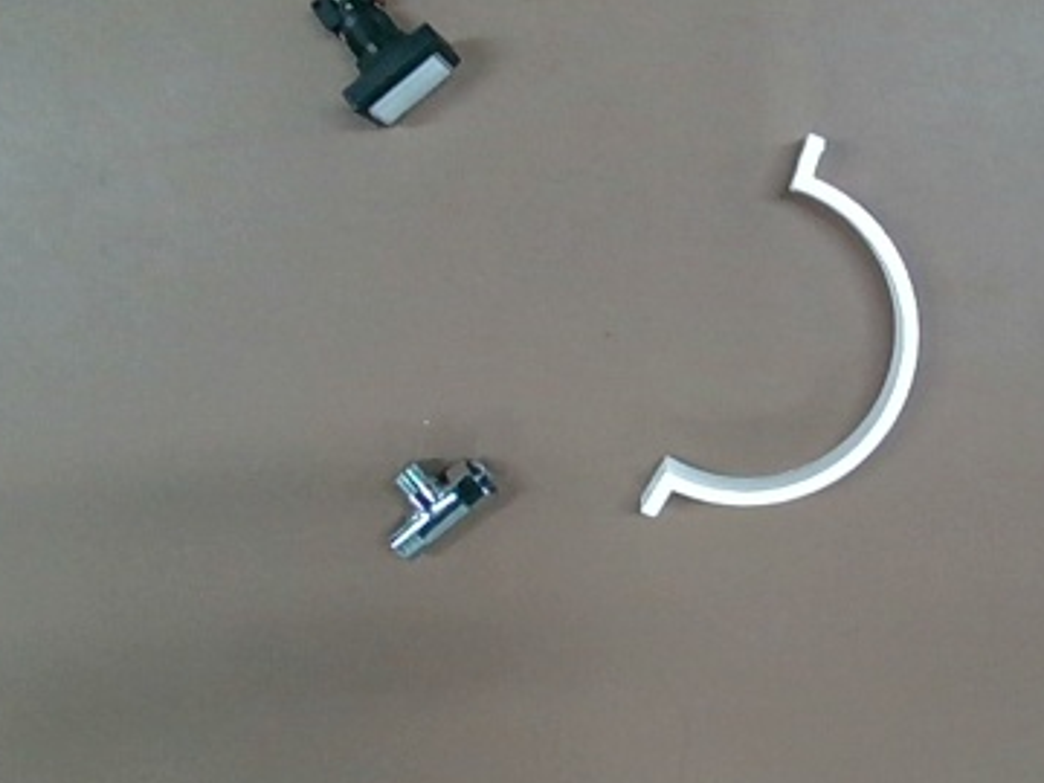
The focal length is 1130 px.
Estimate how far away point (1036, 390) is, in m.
0.550
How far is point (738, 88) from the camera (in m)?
0.527
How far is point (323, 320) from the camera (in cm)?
55.2
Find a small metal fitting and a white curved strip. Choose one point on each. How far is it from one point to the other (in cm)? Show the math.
Small metal fitting: at (433, 506), depth ≈ 54.9 cm
White curved strip: at (906, 343), depth ≈ 53.5 cm
Difference across the image ≈ 24.0 cm
Depth difference = 54.9 - 53.5 = 1.4 cm
Total distance = sqrt(difference across the image^2 + depth difference^2) = sqrt(24.0^2 + 1.4^2) = 24.0 cm
